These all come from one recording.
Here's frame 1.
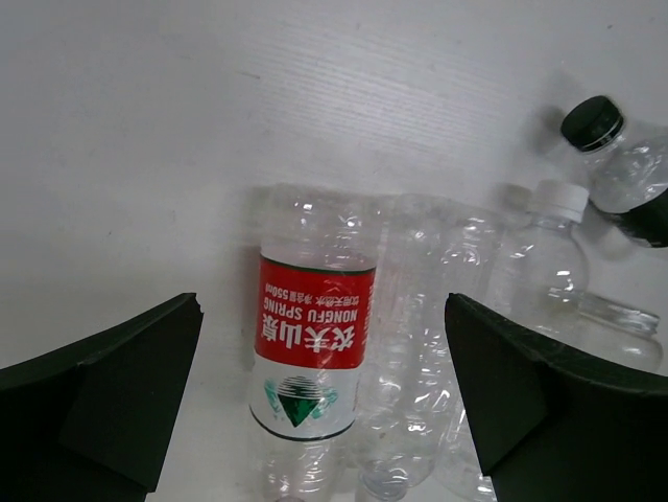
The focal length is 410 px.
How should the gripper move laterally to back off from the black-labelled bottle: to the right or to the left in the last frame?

left

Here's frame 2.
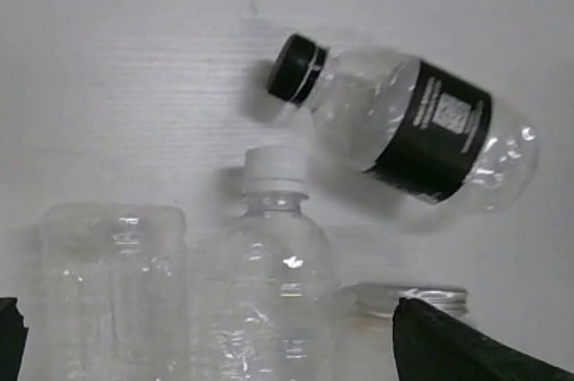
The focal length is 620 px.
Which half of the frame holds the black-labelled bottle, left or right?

right

